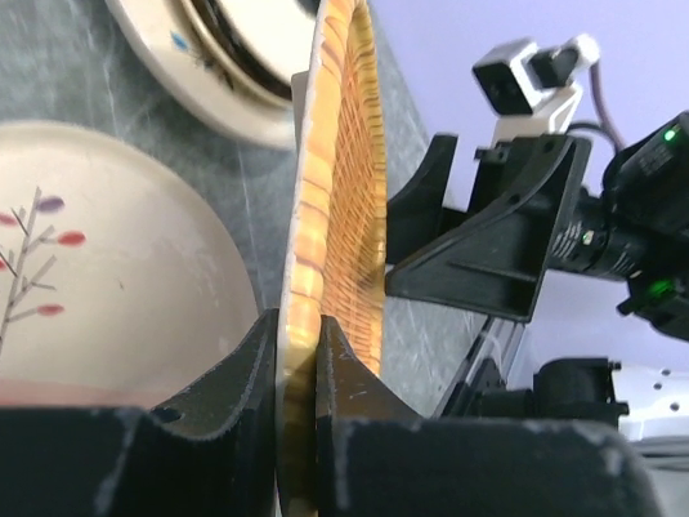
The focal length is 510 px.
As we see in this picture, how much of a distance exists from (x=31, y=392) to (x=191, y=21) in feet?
0.736

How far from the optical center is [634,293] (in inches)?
14.09

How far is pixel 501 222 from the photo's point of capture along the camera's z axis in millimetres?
271

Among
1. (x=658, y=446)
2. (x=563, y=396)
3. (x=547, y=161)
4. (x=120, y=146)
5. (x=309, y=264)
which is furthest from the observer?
(x=658, y=446)

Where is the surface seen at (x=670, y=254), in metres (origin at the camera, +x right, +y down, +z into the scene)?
(0.216, -0.003, 0.340)

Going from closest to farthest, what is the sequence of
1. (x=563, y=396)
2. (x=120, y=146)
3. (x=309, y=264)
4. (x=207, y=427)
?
1. (x=207, y=427)
2. (x=309, y=264)
3. (x=120, y=146)
4. (x=563, y=396)

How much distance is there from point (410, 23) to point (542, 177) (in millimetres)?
576

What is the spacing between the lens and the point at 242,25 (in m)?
0.310

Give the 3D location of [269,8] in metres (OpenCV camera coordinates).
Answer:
(-0.052, -0.174, 0.349)

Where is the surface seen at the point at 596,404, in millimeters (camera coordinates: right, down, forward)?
(238, 137, 481)

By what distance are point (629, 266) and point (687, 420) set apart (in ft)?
0.711

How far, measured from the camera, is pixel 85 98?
0.958 feet

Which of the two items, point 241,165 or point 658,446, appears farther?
point 658,446

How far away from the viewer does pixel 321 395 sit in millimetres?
87

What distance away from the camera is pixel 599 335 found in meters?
0.789

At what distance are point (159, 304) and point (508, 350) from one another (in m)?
0.574

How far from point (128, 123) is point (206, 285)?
0.373 feet

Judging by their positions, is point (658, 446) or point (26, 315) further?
point (658, 446)

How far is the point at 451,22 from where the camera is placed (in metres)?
0.723

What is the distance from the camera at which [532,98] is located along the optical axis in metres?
0.313

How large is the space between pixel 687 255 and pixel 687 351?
508 mm

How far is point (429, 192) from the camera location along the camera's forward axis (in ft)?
1.183

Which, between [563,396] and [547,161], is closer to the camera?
[547,161]
